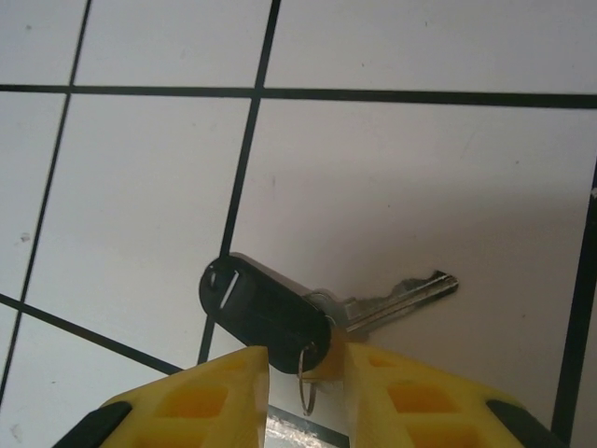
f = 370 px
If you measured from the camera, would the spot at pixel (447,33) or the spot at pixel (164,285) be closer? The spot at pixel (447,33)
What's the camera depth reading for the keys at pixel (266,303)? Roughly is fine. 113 millimeters
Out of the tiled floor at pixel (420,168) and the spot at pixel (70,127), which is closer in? The tiled floor at pixel (420,168)
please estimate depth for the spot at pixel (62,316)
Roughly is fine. 152 millimeters
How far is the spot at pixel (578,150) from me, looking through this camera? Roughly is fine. 89 millimeters
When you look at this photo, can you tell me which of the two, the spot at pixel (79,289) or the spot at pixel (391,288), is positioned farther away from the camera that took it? The spot at pixel (79,289)
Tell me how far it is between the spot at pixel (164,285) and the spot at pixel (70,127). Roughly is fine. 90 millimeters
